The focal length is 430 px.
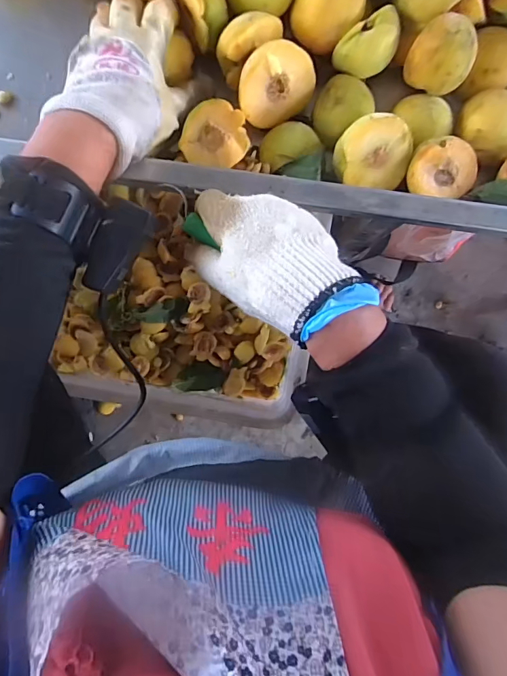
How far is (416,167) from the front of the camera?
366mm

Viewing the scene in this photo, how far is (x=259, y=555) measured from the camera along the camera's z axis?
25.2 centimetres

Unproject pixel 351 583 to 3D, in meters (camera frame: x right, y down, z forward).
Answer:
(0.055, 0.137, 0.239)

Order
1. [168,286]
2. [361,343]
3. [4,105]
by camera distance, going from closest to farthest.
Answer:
[361,343]
[4,105]
[168,286]

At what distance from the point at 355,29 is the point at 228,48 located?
0.106m

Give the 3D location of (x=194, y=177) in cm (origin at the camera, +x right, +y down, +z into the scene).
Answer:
(-4.9, -13.4, 35.6)

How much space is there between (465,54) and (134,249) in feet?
1.031

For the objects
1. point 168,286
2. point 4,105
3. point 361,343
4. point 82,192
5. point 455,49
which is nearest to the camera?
point 361,343

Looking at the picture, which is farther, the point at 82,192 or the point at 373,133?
the point at 373,133

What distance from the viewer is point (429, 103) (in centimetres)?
37.5

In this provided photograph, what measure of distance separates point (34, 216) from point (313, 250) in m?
0.185

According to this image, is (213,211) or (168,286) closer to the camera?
(213,211)

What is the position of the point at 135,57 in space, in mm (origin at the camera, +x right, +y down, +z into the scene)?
(-90, -214, 327)

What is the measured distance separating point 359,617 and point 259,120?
0.383 m

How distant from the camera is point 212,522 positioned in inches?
10.68

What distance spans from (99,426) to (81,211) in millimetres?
592

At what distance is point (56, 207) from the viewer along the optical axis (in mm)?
287

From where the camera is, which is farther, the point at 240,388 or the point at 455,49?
the point at 240,388

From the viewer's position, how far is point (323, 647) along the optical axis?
20.2 cm

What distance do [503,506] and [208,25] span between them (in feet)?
1.408

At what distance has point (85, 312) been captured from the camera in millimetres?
591

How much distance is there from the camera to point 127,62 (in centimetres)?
32.3

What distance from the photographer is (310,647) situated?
203 mm
